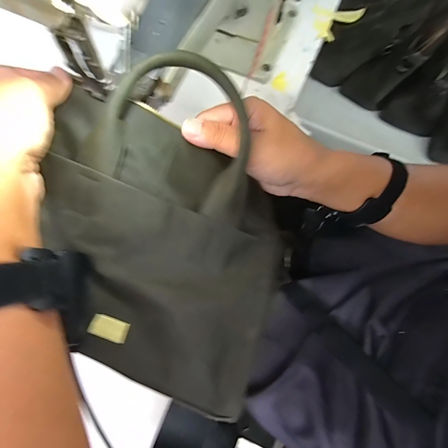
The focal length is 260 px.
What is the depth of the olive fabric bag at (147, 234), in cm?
21.5
